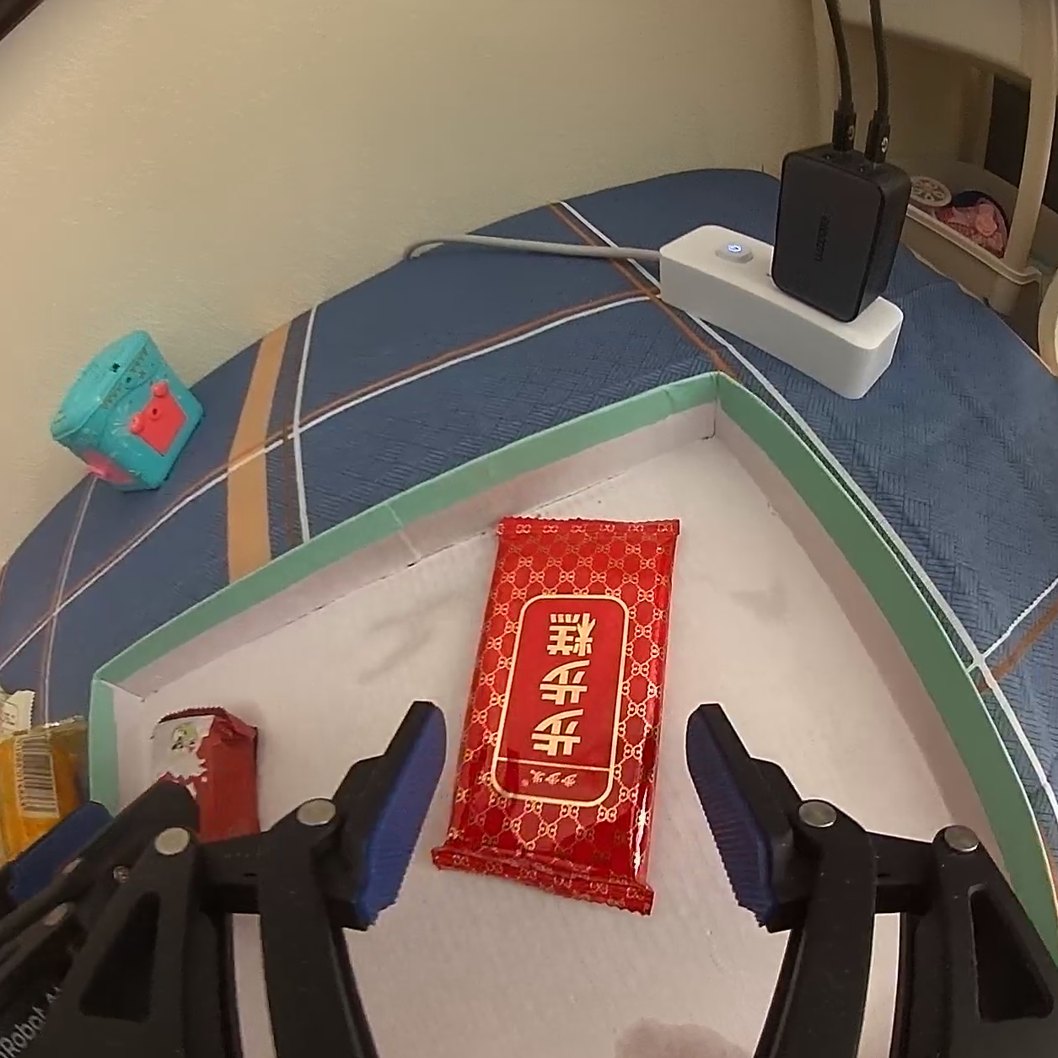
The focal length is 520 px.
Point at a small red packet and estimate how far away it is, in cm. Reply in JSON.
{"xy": [553, 794], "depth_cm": 12.6}
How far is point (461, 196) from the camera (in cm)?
29.9
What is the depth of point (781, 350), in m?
0.20
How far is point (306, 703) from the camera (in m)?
0.17
